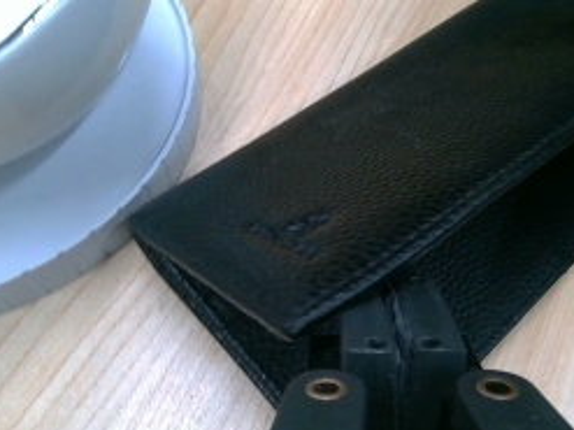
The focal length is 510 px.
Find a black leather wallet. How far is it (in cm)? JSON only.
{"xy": [454, 173], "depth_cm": 10.3}
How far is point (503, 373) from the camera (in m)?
0.08
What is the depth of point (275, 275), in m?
0.09
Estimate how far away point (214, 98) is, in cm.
18.4
